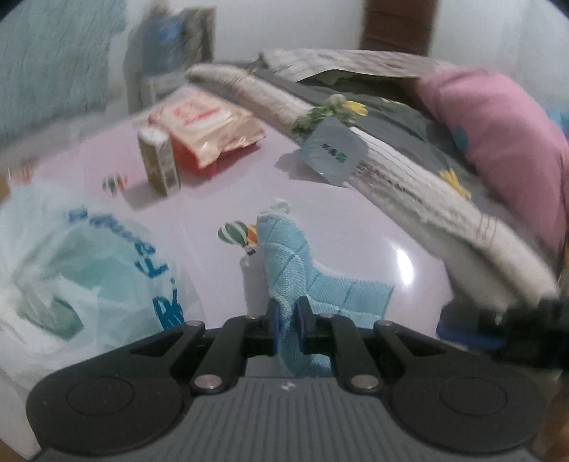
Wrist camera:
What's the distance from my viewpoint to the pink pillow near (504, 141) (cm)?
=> 27.2cm
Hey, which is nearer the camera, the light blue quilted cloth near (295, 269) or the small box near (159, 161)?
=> the light blue quilted cloth
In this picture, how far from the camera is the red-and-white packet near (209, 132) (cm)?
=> 30.9cm
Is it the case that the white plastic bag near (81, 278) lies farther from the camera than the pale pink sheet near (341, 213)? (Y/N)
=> N
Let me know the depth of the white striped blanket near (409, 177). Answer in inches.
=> 11.2in
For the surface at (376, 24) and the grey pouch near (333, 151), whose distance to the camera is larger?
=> the surface at (376, 24)
